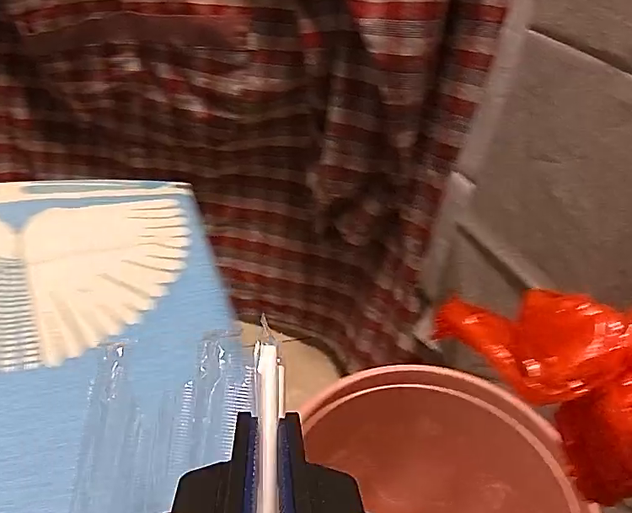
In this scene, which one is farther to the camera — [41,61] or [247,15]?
[41,61]

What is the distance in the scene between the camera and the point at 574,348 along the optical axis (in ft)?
0.62

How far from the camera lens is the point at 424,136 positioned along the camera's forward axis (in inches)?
20.27

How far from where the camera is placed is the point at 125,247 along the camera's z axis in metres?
0.36

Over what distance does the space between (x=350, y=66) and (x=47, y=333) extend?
0.35 meters

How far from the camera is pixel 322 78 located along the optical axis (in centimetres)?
49.2

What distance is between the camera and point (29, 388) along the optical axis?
0.836 feet

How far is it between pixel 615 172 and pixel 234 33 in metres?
0.40

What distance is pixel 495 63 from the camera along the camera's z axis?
0.42m

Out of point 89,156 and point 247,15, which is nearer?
point 247,15

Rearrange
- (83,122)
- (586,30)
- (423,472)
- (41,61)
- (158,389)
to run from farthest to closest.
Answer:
(83,122)
(41,61)
(423,472)
(586,30)
(158,389)

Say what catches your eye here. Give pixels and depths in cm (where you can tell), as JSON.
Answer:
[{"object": "red plaid shirt", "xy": [202, 2], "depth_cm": 51.8}, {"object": "wrapped straw", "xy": [270, 508]}]

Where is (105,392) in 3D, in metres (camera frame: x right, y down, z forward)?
(-0.116, 0.075, 0.264)

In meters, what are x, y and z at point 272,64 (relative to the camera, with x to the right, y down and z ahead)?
(-0.044, -0.208, 0.533)

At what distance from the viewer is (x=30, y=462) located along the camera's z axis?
21.9 cm

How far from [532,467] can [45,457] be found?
353 millimetres

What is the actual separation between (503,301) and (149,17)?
478mm

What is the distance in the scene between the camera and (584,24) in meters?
0.33
